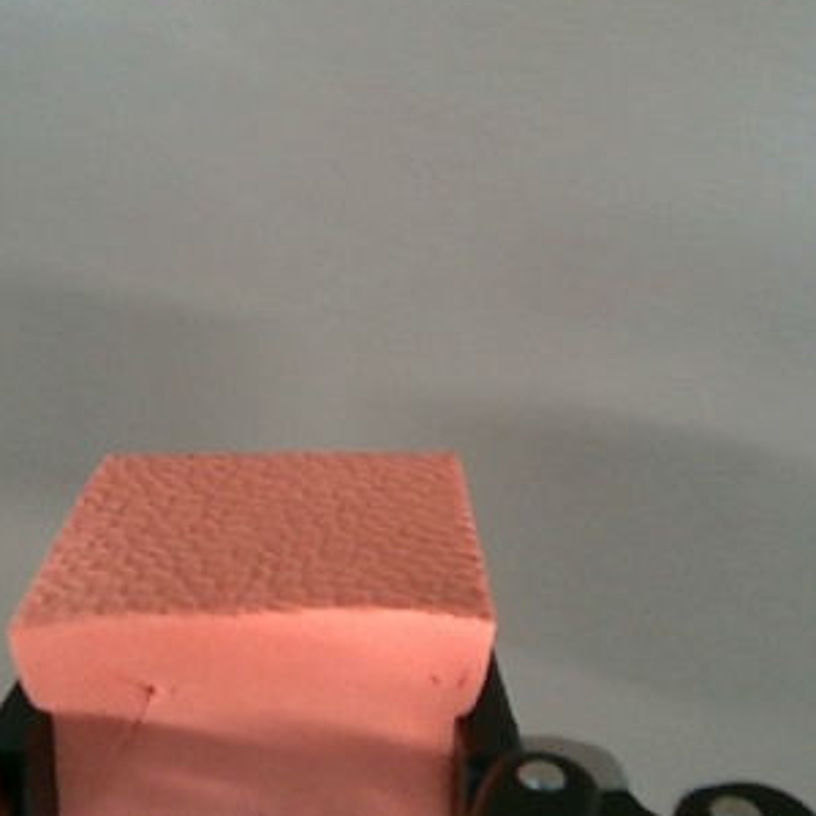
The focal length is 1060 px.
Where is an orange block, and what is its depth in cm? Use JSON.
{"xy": [254, 635], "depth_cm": 13.2}
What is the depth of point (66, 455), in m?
0.32
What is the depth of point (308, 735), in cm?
13.5
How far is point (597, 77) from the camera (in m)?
0.28
